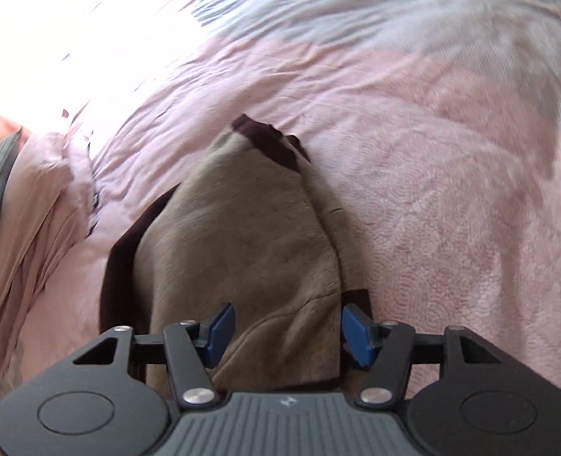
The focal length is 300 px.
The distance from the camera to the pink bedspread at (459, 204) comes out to 7.9 inches.
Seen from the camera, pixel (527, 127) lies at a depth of 7.7 inches.
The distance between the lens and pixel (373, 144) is 10.5 inches.
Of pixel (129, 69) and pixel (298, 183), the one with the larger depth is pixel (129, 69).
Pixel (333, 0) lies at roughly 17.7 inches from the camera.
